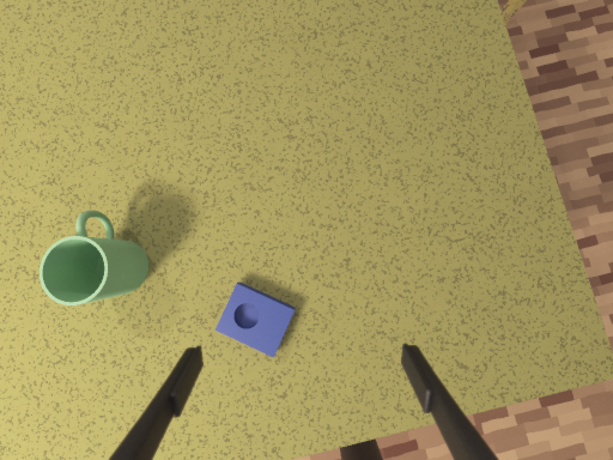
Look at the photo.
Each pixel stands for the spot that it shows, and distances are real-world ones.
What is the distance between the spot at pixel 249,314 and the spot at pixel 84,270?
roughly 25 cm
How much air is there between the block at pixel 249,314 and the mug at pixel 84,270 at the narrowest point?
roughly 13 cm
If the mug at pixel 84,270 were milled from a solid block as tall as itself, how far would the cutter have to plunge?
roughly 9 cm
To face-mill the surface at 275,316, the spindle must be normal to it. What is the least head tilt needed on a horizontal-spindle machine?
roughly 90 deg
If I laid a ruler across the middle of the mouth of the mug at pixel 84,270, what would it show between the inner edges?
roughly 8 cm
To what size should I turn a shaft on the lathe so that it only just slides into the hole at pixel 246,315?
roughly 4 cm
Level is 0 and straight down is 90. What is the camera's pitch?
roughly 85 deg
